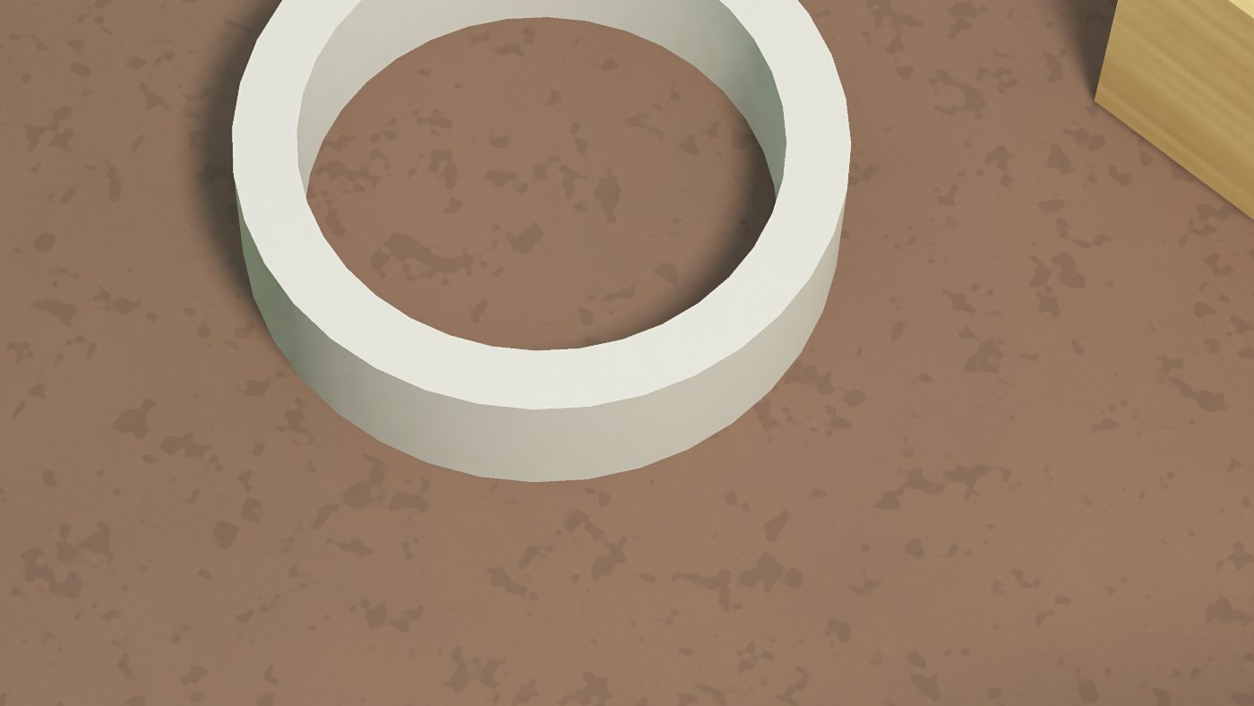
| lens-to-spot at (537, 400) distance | 59 cm |
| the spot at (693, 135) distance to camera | 65 cm |
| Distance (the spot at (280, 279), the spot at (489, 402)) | 4 cm |
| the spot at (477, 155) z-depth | 64 cm |
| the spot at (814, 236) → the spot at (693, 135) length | 4 cm |
